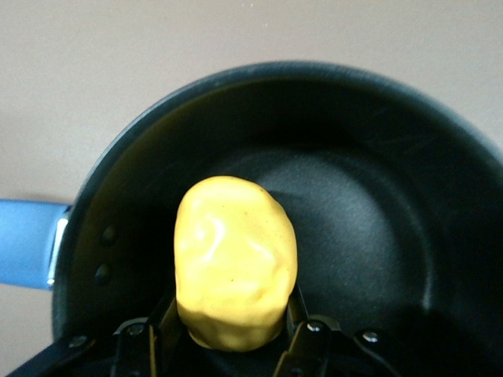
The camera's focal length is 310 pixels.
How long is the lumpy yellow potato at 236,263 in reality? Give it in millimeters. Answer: 82 millimeters.
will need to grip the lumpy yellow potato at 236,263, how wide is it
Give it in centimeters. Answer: 5.6 centimeters.
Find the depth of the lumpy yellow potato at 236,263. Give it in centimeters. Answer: 13.3 centimeters.
